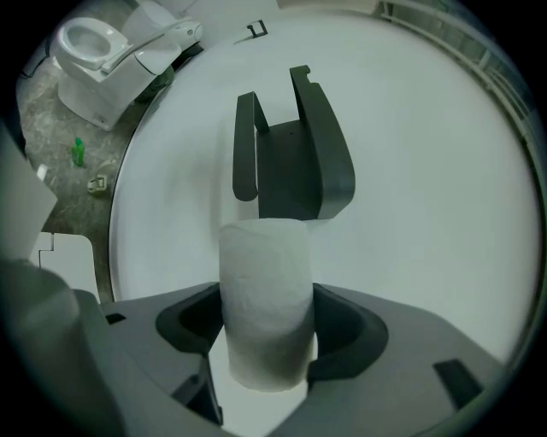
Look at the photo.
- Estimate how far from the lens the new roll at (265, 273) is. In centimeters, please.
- About 6.7 cm
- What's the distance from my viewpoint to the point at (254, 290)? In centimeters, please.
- About 6.6 cm
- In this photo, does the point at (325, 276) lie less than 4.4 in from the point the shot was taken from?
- No
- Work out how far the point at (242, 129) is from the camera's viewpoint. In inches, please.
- About 4.7 in
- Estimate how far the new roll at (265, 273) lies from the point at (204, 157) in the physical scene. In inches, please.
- About 11.5 in
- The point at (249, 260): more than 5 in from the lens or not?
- No
